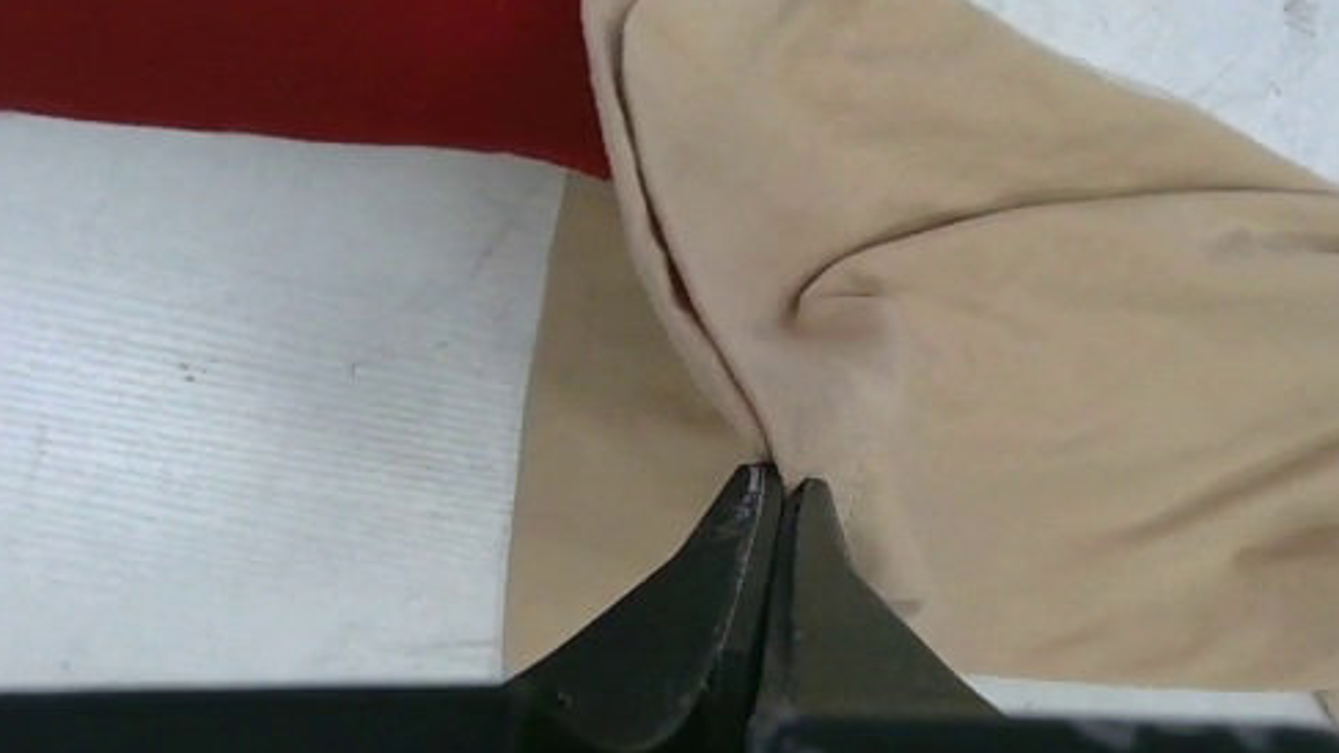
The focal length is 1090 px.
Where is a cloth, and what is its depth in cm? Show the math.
Pixel: (1098, 366)
Endpoints: (1013, 678), (1244, 137)
Apparent size = √((1244 - 1013)² + (678 - 137)²) = 588 px
Real size ≈ 20.4 cm
Depth = focal length · real size / apparent size = 1090 · 20.4 / 588 = 37.8 cm
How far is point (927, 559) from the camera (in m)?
0.360
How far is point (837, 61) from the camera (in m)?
0.296
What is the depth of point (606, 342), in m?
0.304
